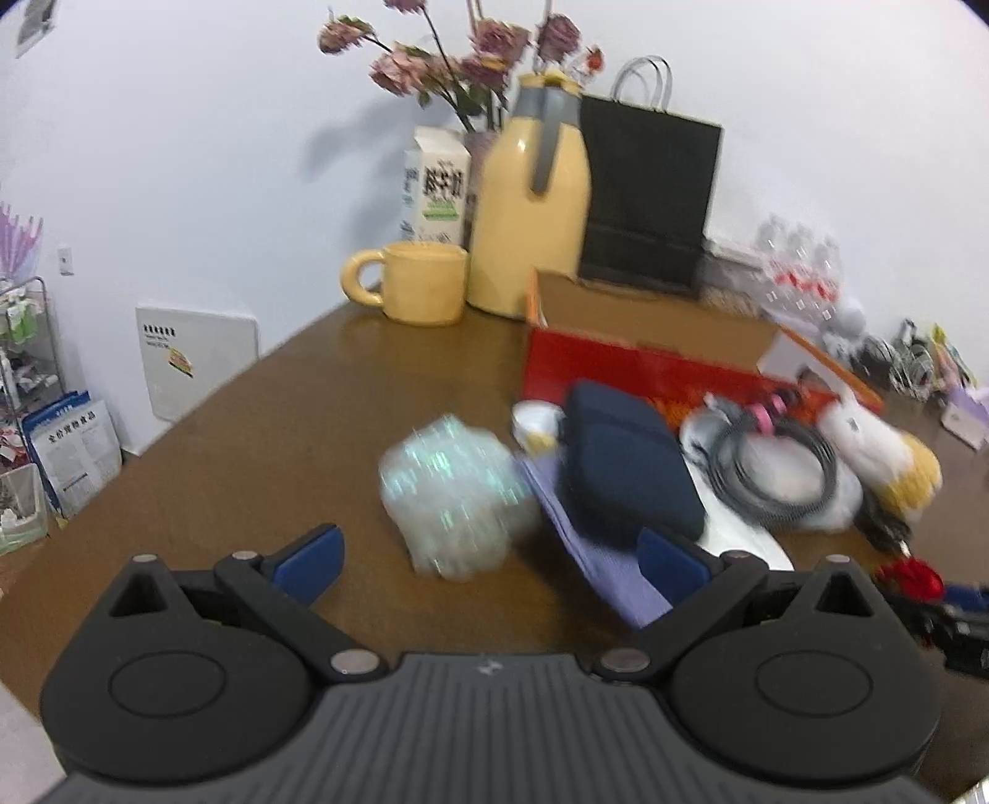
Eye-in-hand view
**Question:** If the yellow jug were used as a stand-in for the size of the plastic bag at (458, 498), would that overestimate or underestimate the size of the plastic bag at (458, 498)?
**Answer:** Overestimate

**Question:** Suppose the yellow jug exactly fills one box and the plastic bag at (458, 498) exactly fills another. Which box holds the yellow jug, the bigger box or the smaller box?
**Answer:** The bigger box

